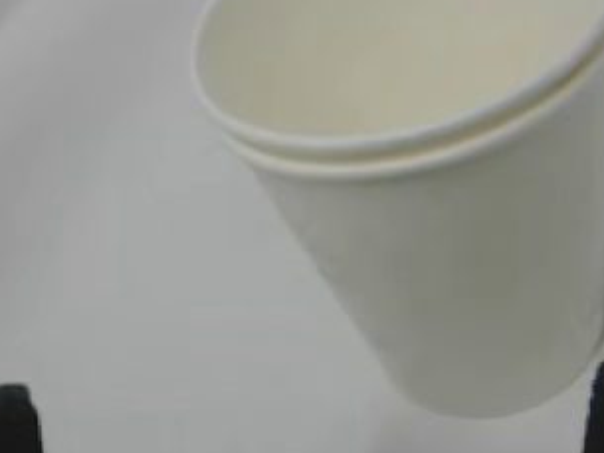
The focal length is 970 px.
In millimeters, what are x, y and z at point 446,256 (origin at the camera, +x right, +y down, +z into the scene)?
(24, 5, 161)

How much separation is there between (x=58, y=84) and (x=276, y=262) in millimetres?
140

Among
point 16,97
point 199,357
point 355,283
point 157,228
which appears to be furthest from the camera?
point 16,97

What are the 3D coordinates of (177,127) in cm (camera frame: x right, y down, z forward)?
(-4.0, -3.2, 31.5)

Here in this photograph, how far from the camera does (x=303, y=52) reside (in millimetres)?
183

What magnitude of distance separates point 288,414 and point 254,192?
0.078m

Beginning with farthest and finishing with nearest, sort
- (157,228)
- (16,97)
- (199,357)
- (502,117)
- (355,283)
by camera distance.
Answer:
(16,97)
(157,228)
(199,357)
(355,283)
(502,117)

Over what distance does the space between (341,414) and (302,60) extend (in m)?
0.084

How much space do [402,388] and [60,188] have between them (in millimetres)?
147

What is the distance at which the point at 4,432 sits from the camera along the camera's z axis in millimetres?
105

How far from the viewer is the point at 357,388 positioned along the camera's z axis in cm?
22.4

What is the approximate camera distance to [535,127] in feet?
0.475

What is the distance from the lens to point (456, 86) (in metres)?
0.189

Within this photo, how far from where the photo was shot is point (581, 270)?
0.182m

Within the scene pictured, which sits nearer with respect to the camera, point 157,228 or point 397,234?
point 397,234

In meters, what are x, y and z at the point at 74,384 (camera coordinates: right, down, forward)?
(-0.059, 0.041, 0.252)

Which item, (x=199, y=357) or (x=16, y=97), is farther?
(x=16, y=97)

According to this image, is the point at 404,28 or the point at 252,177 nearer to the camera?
the point at 404,28

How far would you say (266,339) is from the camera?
9.55 inches

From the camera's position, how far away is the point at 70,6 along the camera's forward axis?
39.3 cm

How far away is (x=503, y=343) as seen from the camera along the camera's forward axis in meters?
0.185

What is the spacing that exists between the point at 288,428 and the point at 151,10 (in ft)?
0.668

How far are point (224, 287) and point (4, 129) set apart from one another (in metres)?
0.130
